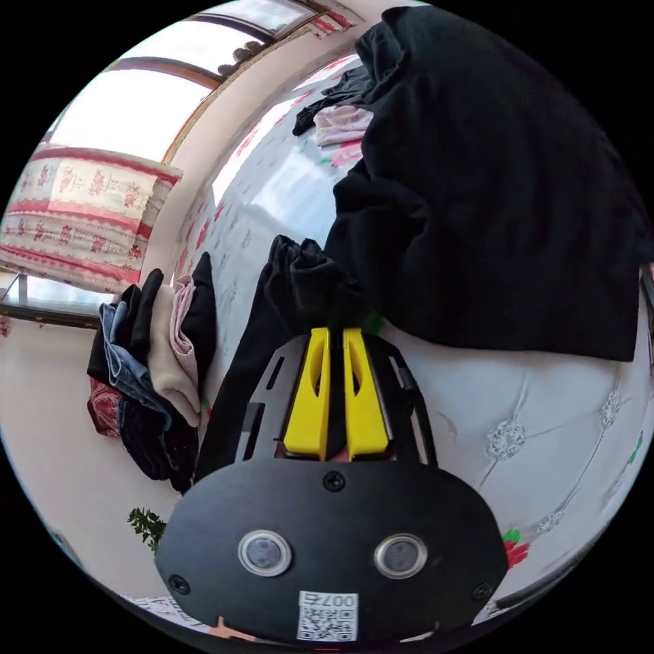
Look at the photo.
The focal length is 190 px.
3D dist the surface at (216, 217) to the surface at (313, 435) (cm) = 81.5
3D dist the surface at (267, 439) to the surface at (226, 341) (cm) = 36.1
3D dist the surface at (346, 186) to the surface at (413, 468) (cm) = 22.2
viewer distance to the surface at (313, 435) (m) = 0.062
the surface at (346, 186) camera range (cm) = 16.1
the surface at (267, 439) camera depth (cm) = 6.1
